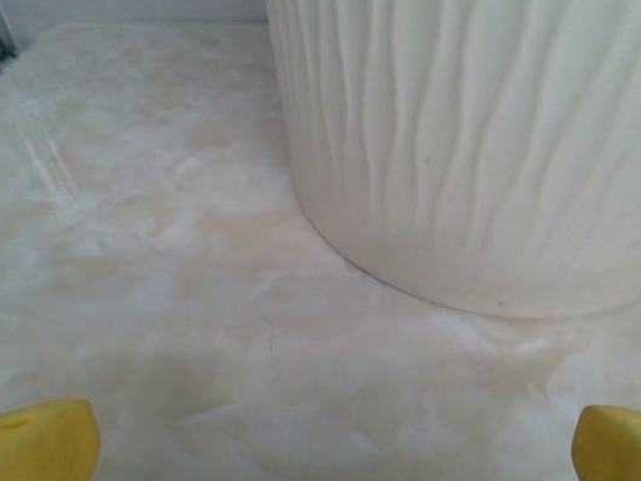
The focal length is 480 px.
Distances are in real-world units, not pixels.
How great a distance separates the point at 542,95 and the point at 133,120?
0.890 ft

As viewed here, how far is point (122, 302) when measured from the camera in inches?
8.40

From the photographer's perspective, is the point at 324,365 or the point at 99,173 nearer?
the point at 324,365

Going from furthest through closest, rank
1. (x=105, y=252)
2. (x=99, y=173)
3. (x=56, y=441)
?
1. (x=99, y=173)
2. (x=105, y=252)
3. (x=56, y=441)

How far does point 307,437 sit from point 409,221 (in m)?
0.09

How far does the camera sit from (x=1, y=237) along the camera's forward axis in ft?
0.81

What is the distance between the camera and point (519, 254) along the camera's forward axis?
170 millimetres

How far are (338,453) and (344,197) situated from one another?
0.10 m

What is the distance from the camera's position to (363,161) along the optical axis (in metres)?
0.17

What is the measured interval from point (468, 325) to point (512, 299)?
0.85 inches

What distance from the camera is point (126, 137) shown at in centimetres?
30.7

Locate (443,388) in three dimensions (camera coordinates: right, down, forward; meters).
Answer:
(0.047, 0.056, 0.180)

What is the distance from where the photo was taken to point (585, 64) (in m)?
0.12

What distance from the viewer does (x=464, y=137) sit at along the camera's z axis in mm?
142

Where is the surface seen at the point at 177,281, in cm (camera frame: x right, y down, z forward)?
(-6.5, 1.9, 22.1)

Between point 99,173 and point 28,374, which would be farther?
point 99,173

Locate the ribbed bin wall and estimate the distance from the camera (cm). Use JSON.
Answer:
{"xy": [498, 126], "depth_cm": 13.5}

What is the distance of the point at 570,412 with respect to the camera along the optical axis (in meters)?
0.17
